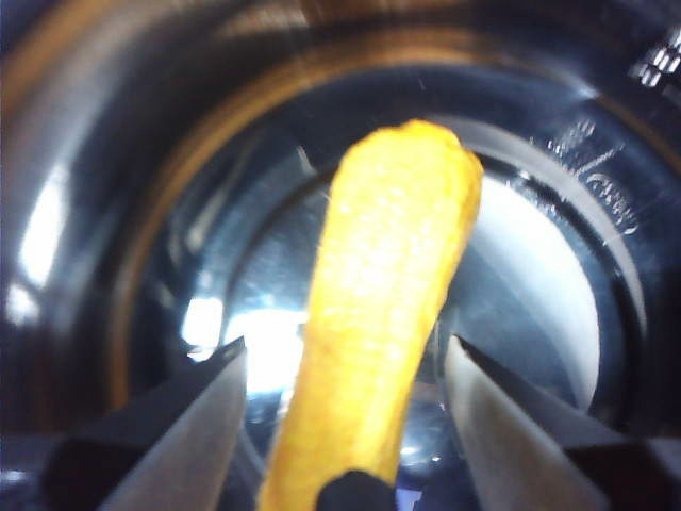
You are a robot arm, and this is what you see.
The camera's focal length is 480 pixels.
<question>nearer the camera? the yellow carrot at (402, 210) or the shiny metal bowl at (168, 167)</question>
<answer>The yellow carrot.</answer>
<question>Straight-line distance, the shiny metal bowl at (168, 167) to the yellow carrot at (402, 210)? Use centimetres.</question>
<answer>7.8 centimeters.</answer>
